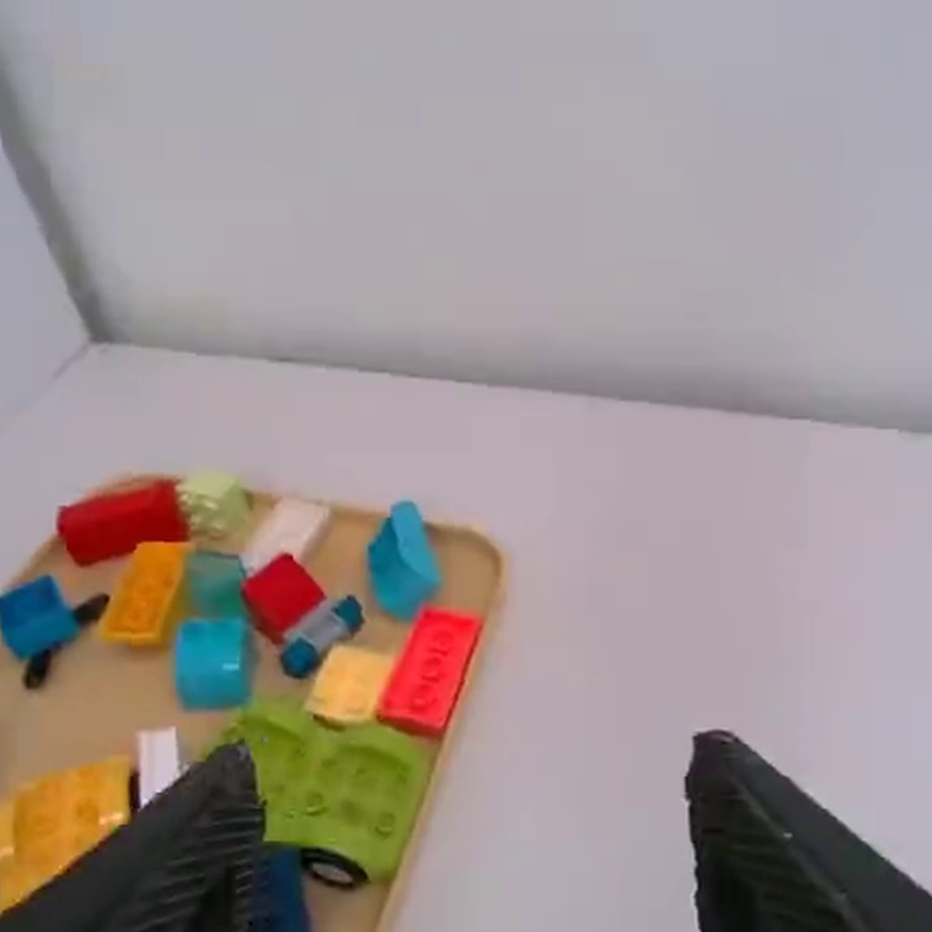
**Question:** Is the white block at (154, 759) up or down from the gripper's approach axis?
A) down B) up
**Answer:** A

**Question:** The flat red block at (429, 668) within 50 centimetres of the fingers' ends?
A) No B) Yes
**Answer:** B

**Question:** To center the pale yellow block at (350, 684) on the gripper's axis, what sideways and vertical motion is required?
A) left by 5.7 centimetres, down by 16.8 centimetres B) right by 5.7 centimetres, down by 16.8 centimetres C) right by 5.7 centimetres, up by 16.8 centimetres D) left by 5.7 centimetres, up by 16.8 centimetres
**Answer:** A

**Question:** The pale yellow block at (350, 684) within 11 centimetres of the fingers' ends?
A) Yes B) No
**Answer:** B

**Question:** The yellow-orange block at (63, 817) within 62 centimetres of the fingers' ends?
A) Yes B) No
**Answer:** A

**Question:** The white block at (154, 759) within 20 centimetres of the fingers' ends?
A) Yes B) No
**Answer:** B

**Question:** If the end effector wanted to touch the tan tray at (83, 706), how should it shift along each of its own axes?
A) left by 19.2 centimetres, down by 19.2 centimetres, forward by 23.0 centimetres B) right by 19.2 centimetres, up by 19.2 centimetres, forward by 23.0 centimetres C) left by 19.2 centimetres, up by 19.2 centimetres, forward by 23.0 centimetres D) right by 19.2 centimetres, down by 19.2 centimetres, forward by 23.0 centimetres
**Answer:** A

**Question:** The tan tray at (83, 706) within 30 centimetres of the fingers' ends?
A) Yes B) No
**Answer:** B

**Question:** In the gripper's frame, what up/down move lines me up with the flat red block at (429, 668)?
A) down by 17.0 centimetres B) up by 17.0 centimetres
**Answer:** A

